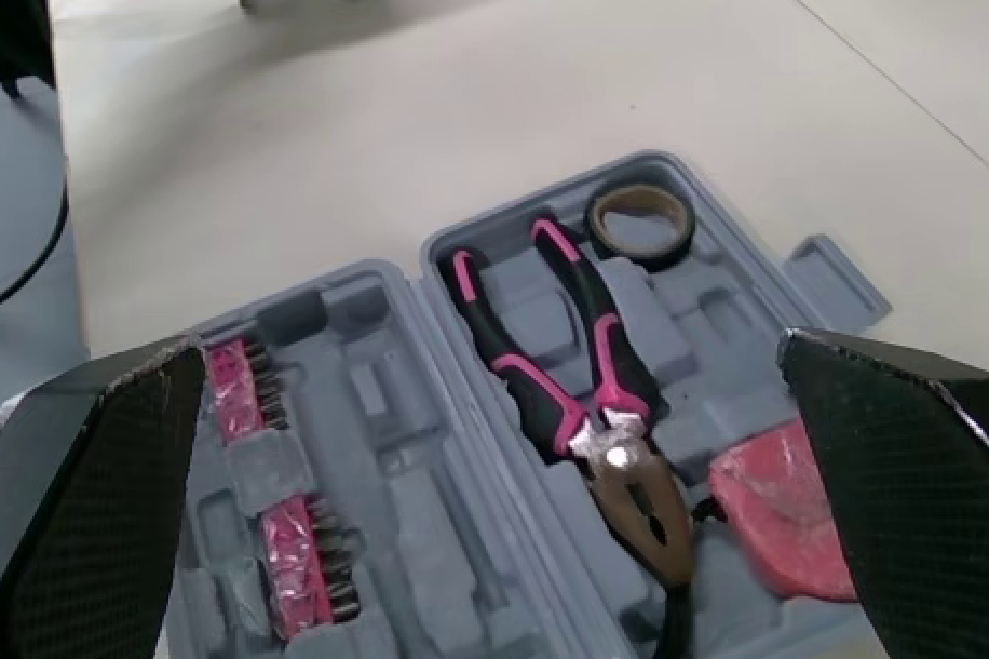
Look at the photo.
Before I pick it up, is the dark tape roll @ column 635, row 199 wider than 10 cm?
nope
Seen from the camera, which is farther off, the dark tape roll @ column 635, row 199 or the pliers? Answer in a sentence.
From the camera's viewpoint, the farther of the dark tape roll @ column 635, row 199 and the pliers is the dark tape roll.
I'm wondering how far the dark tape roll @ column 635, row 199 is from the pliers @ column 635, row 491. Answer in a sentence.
Taking depth into account, the pliers @ column 635, row 491 and the dark tape roll @ column 635, row 199 are 13.6 cm apart.
